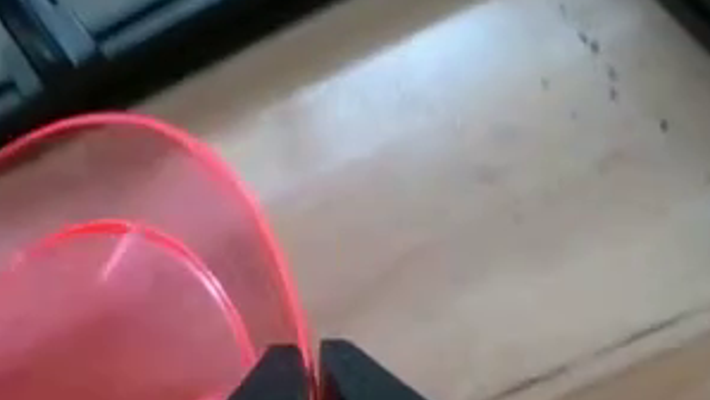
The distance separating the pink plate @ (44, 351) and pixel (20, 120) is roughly 0.07 m.
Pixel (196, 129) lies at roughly 0.21 m from the camera.
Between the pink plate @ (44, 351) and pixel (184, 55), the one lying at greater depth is pixel (184, 55).
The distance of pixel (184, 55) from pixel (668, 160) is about 0.13 m.
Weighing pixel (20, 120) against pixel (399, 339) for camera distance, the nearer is pixel (399, 339).
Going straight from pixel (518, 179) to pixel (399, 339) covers 0.04 m.
